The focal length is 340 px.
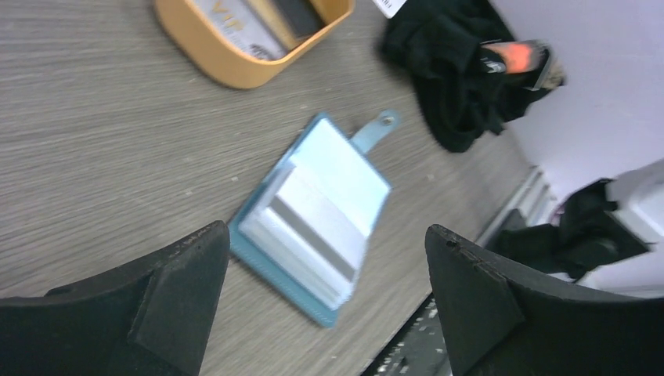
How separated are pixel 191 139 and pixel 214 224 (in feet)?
0.367

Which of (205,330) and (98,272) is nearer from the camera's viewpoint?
(205,330)

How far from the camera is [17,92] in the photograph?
17.5 cm

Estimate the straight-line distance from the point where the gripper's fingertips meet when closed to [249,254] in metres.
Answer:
0.090

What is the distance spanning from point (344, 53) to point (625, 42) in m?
0.493

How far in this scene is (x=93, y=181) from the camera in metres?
0.184

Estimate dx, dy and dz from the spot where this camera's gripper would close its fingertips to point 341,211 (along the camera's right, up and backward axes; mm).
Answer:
(10, 0, -128)

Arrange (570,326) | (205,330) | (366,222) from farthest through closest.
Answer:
1. (366,222)
2. (205,330)
3. (570,326)

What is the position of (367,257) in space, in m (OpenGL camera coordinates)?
(0.032, -0.059, -0.298)

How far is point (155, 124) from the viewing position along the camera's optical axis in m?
0.215

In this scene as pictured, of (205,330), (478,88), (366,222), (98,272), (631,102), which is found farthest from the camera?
(631,102)

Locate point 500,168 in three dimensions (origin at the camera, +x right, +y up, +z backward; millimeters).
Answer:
(279, 37, -555)

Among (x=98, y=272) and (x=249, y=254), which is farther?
(x=249, y=254)

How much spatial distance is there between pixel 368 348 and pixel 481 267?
202 mm

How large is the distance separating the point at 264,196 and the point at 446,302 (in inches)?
5.61

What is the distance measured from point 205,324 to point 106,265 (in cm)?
9.2

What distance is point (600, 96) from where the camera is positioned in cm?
58.0

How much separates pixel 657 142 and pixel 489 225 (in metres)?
0.355

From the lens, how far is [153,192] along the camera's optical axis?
0.202 metres

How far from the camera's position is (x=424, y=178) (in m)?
0.397

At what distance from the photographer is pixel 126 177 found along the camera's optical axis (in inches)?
7.69

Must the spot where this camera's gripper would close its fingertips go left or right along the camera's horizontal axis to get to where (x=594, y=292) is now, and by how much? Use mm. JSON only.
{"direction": "right", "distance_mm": 56}

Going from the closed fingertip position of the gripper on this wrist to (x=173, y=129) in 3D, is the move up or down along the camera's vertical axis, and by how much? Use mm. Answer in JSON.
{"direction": "up", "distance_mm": 58}

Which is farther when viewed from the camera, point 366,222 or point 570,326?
point 366,222

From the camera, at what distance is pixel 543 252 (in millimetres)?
402

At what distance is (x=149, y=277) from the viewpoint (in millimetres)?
85

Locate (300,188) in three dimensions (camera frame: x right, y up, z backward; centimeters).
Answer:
(-2.3, 0.1, -25.2)
